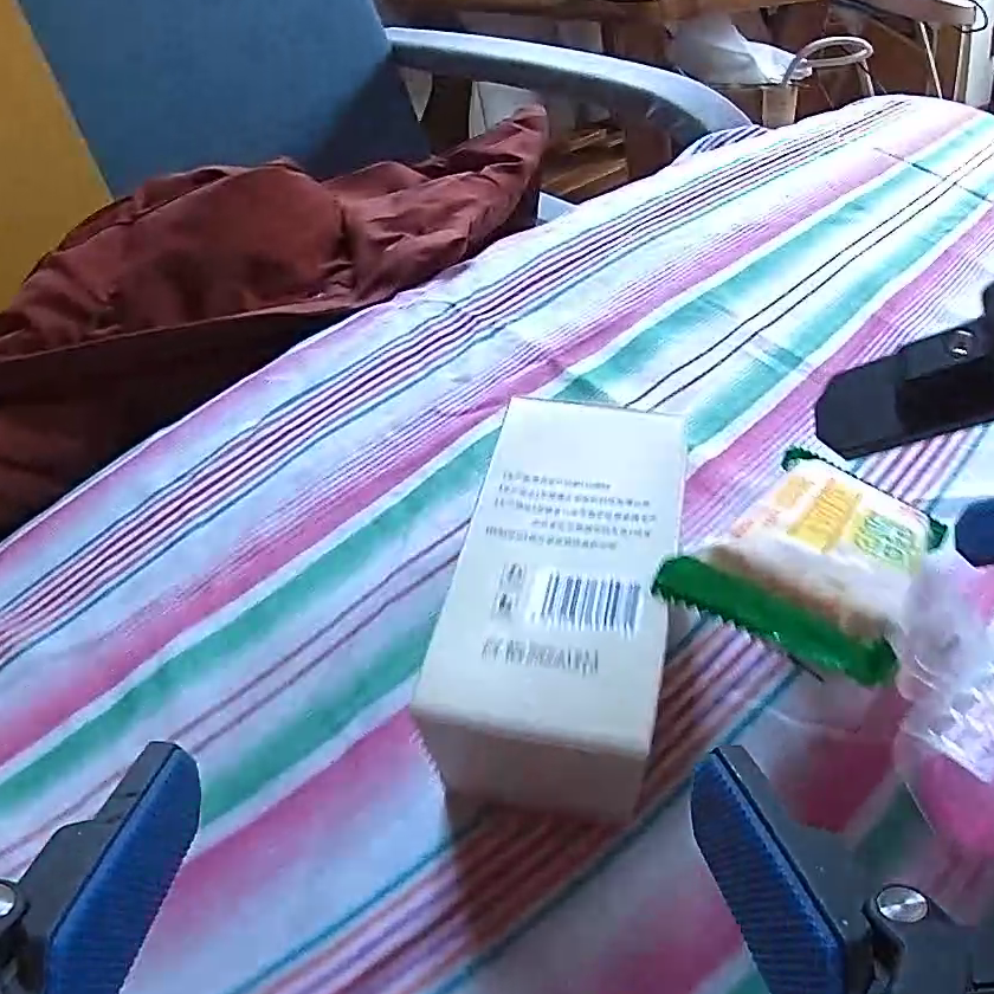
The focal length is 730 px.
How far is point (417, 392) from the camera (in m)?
0.288
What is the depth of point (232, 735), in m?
0.208
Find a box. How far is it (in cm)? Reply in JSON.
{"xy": [536, 696], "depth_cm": 14.7}
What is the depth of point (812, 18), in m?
0.817
